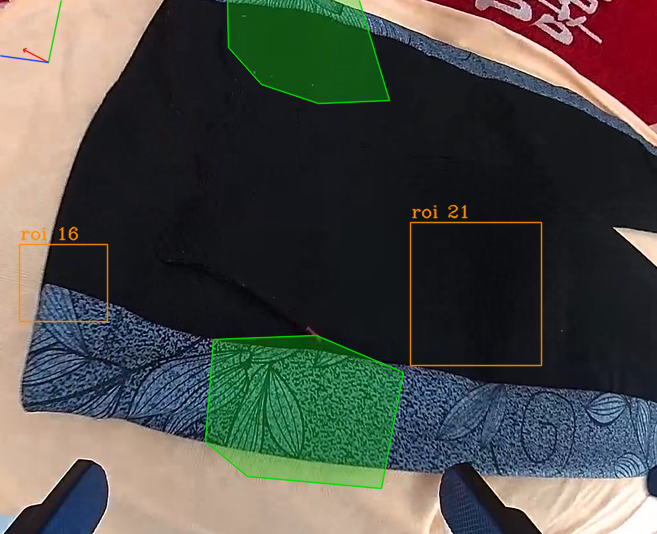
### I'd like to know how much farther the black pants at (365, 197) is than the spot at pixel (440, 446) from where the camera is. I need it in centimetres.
3.2

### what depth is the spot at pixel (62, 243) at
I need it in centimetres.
16.2

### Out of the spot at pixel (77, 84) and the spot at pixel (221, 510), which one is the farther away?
spot at pixel (77, 84)

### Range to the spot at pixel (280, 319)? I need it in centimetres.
17.8

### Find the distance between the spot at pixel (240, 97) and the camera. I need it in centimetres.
22.5

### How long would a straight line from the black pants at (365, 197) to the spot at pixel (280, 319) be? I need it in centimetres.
8.5

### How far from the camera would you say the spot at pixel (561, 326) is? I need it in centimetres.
22.8

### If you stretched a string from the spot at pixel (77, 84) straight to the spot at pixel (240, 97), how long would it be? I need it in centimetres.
12.0

